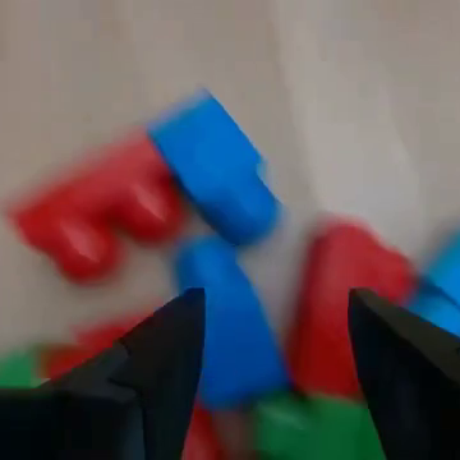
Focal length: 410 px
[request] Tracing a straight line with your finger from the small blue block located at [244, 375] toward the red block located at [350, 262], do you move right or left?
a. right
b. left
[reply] a.
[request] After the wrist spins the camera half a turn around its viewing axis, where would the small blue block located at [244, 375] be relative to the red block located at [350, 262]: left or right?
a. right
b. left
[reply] a.
